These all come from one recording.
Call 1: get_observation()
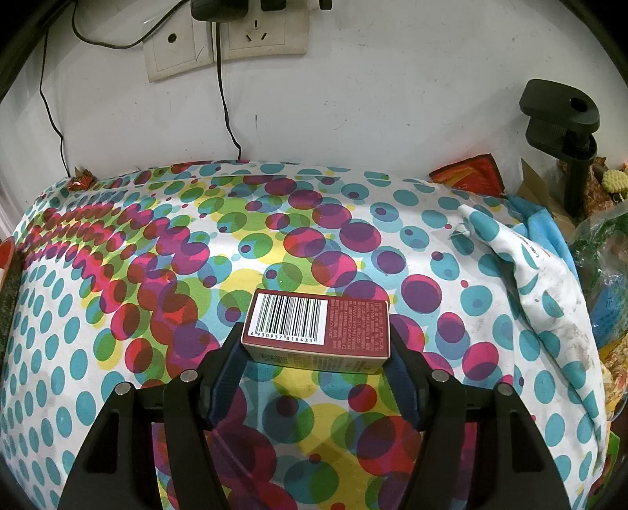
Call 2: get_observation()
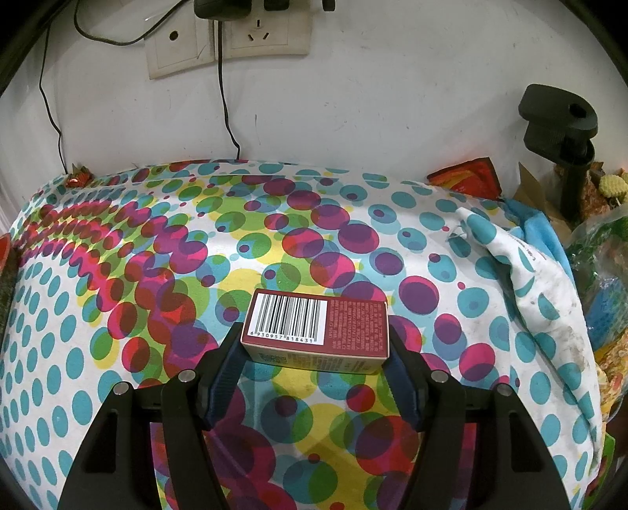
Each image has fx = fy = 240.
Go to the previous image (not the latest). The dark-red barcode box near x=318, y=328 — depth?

Somewhere near 95 mm.

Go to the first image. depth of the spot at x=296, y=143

The depth is 199 mm.

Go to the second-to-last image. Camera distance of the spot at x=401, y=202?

Looks like 197 mm.

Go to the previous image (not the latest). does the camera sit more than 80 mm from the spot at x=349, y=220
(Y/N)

Y

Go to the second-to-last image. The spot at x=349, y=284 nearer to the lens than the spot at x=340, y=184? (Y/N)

Y

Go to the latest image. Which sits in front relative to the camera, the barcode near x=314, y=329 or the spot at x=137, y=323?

The nearer one is the barcode near x=314, y=329.

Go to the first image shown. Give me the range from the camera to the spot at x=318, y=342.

I'd say 92 mm.

